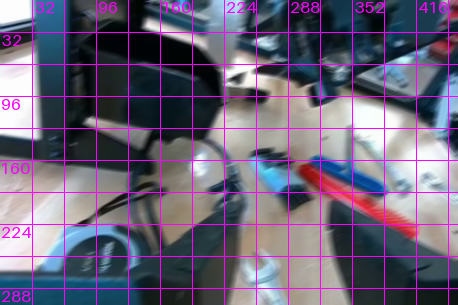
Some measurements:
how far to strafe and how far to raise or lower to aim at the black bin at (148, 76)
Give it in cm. 9.0 cm left and 4.4 cm up to line up with the black bin at (148, 76).
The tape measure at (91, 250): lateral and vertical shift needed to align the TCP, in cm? The move is 10.7 cm left and 4.6 cm down.
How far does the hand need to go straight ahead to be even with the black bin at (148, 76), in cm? That'd be 11.6 cm.
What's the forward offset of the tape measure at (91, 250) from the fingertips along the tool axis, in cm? Close to 3.9 cm.
